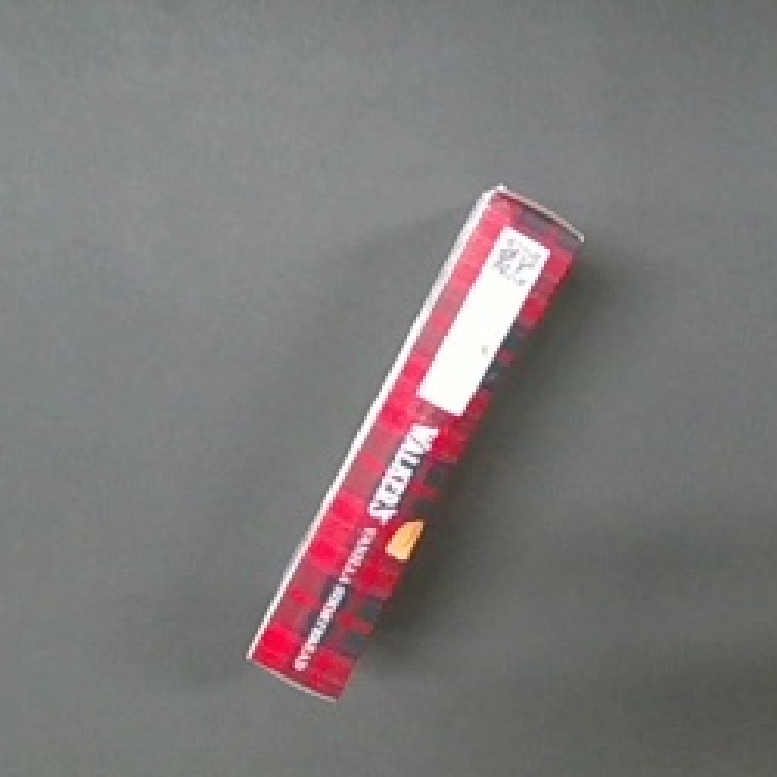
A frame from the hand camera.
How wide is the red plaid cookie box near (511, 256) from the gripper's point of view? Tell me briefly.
Somewhere near 1.6 in.

